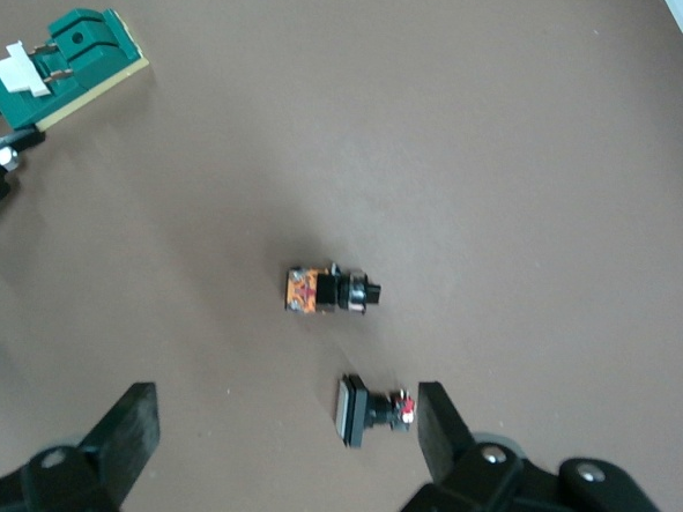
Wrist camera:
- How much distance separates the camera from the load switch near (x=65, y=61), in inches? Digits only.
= 13.9
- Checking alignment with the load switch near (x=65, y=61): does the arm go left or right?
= left
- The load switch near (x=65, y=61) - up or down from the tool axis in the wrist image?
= up
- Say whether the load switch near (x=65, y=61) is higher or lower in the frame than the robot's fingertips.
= higher
